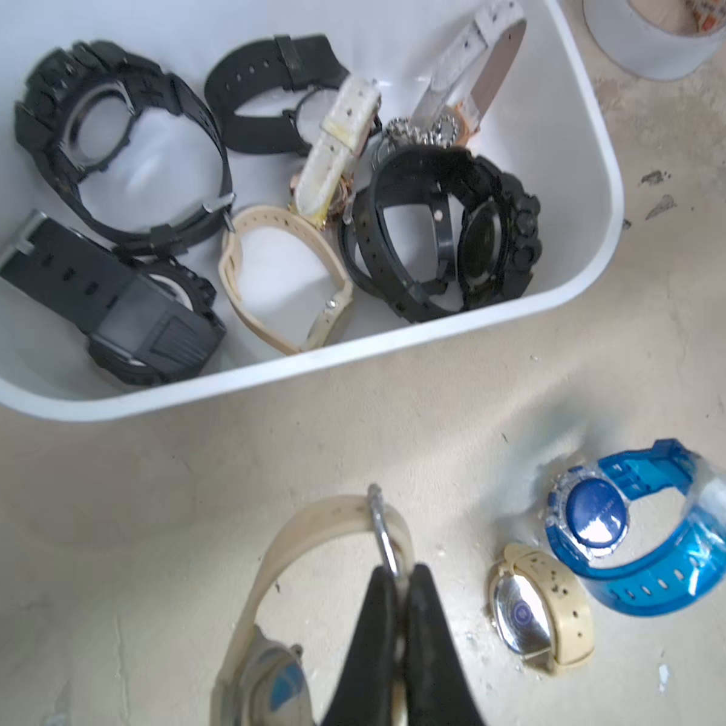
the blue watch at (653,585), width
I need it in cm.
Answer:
about 5.9 cm
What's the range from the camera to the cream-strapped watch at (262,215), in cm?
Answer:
about 19.5 cm
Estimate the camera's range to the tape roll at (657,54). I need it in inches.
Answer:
about 9.7 in
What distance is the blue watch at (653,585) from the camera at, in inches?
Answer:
about 5.3 in
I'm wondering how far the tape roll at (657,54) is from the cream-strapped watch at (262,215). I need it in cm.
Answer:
about 25.3 cm
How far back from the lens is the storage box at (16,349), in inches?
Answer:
about 5.3 in
